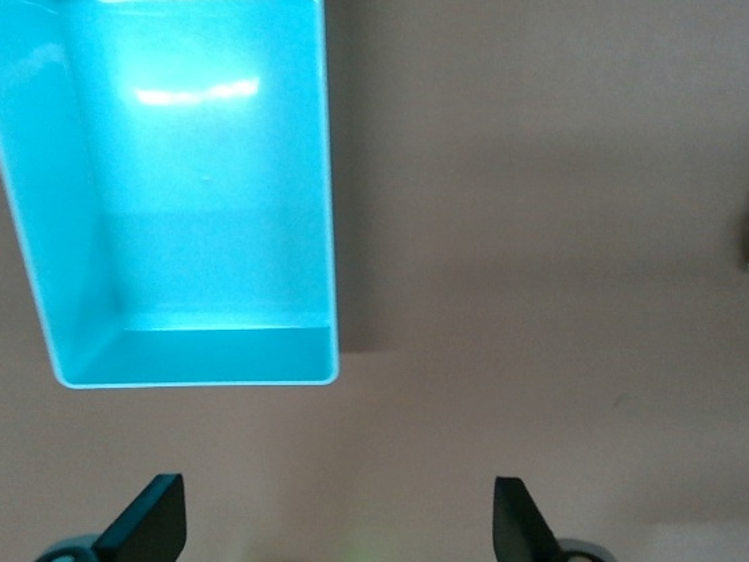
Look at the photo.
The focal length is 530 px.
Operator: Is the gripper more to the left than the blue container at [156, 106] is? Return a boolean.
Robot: False
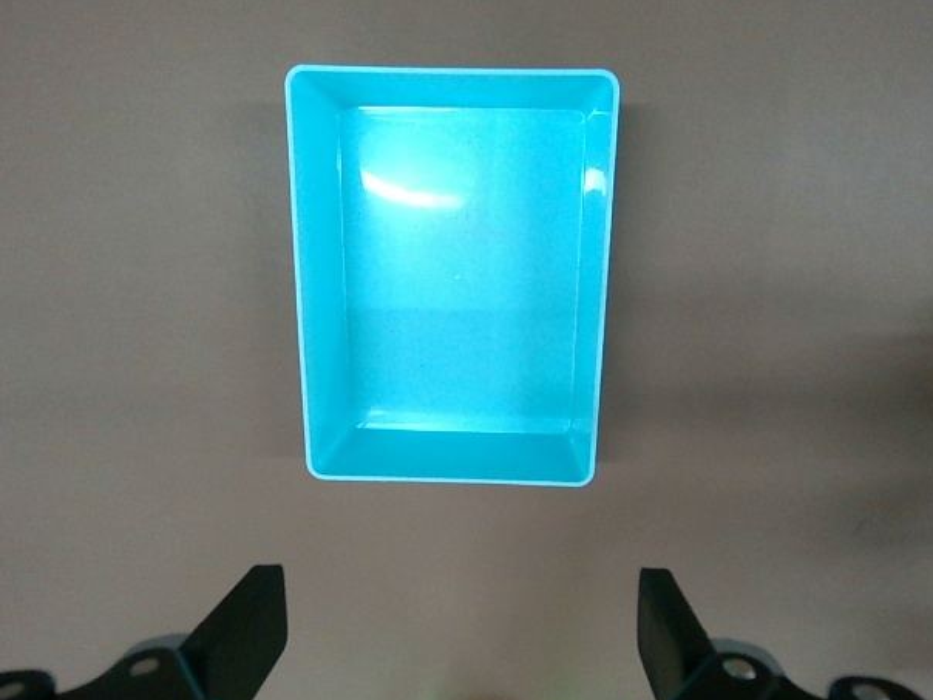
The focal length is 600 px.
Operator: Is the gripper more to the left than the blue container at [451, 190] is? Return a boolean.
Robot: False
